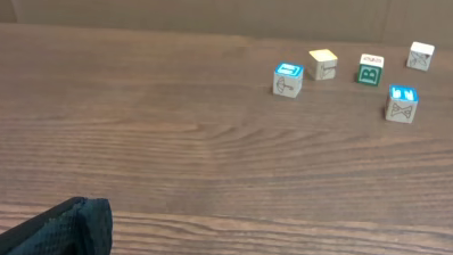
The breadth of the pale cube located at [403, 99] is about 32 mm.
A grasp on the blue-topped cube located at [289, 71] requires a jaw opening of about 33 mm.
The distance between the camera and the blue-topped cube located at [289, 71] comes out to 448 mm.
